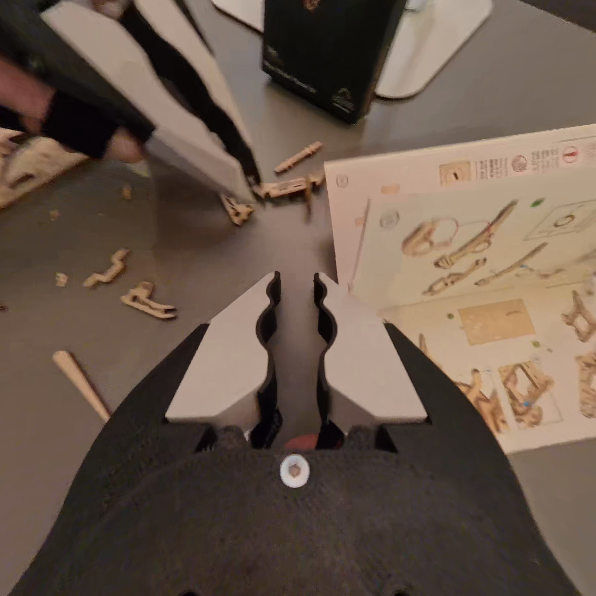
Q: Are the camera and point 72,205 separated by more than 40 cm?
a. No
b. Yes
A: a. No
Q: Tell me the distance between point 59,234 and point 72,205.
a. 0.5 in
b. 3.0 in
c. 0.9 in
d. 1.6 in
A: c. 0.9 in
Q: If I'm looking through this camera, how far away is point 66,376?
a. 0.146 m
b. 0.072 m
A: a. 0.146 m
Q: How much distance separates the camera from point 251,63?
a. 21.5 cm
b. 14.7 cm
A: a. 21.5 cm
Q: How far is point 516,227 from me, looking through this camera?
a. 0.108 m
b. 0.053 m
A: a. 0.108 m
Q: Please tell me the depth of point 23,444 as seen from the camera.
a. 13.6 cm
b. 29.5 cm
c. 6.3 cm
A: a. 13.6 cm
